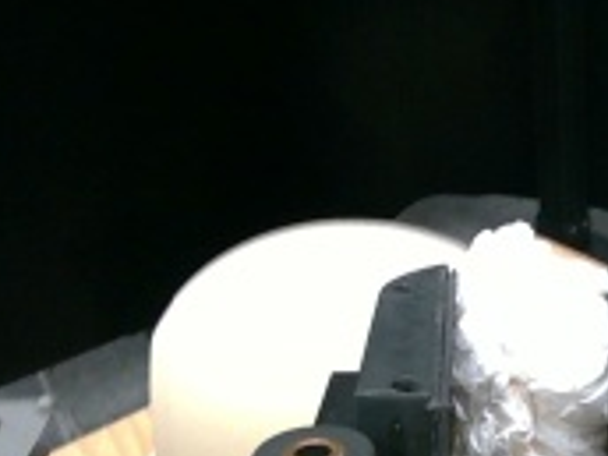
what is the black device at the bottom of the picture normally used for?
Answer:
gripping and picking things up
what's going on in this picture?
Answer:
a black gripper part is in front of a big rounded cream-white object, with a crumpled shiny plastic-looking bundle on the right and a very dark background.
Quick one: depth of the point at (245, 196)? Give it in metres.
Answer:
About 1.56 metres
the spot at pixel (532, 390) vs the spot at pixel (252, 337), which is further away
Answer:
The spot at pixel (252, 337)
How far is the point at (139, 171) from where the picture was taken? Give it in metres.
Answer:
About 1.45 metres
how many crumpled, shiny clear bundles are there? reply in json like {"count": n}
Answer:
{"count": 1}
